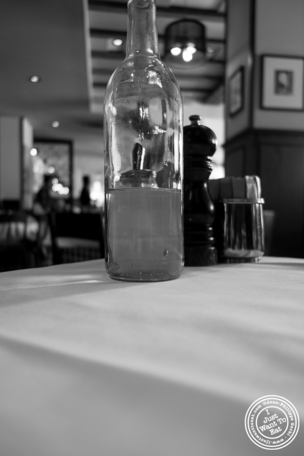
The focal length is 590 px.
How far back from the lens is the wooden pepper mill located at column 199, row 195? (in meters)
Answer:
0.669 meters
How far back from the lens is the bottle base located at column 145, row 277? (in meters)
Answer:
0.583 meters
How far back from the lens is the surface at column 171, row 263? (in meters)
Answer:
0.594 meters
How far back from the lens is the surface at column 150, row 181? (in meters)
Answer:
0.602 meters
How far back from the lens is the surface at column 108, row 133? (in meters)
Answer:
0.615 meters
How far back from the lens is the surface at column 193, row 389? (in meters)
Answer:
0.439 meters
